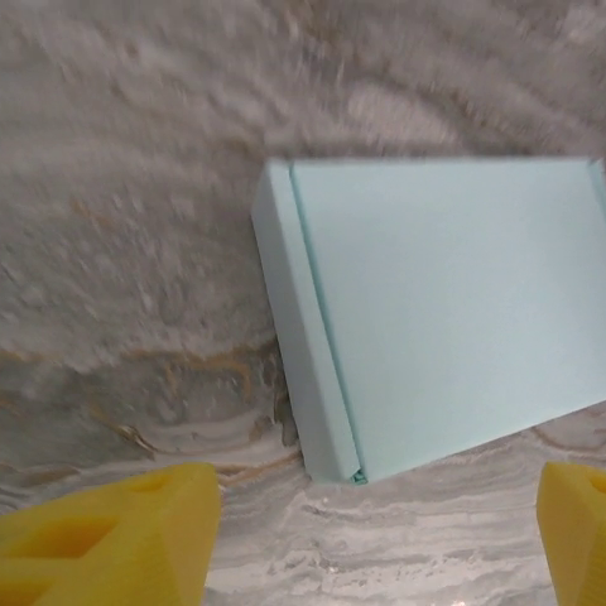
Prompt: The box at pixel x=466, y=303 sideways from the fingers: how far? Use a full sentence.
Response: The left-right offset of the box at pixel x=466, y=303 with respect to the end effector is 3.1 centimetres right.

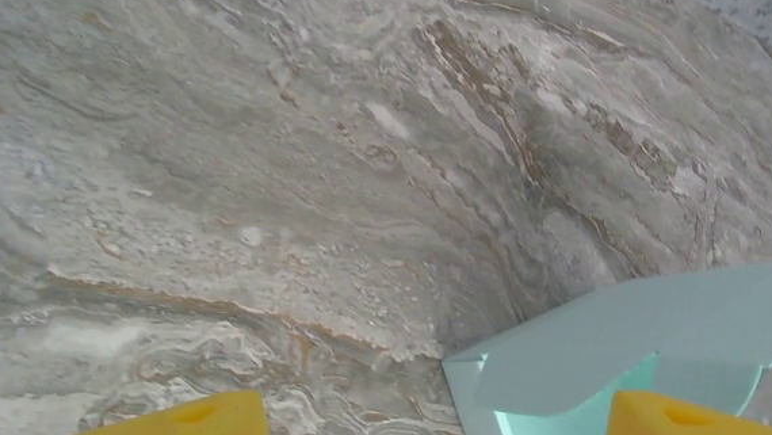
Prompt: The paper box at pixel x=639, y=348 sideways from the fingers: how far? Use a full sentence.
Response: The left-right offset of the paper box at pixel x=639, y=348 with respect to the end effector is 8.8 centimetres right.

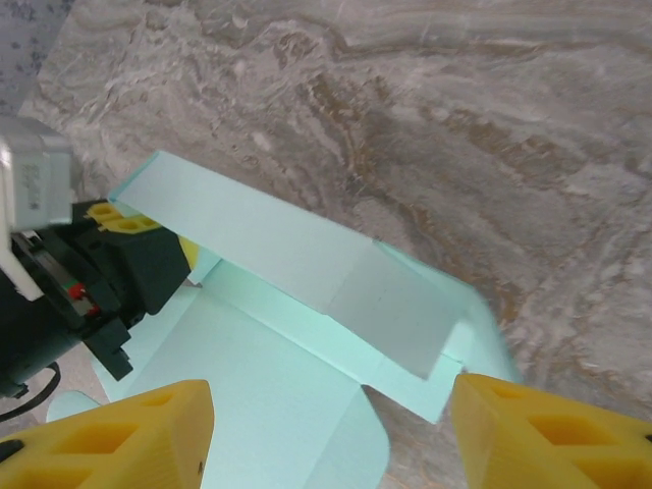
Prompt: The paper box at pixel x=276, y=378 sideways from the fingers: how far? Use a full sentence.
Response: The left-right offset of the paper box at pixel x=276, y=378 with respect to the end effector is 3.3 centimetres left.

